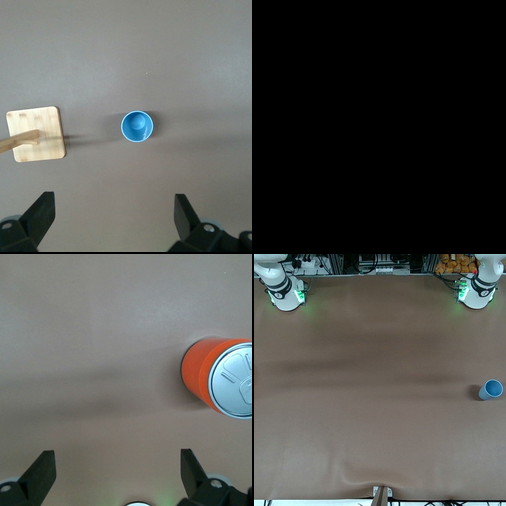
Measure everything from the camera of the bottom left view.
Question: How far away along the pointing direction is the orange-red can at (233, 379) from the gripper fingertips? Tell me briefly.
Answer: Around 283 mm forward.

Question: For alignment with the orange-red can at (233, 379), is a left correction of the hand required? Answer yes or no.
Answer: No.

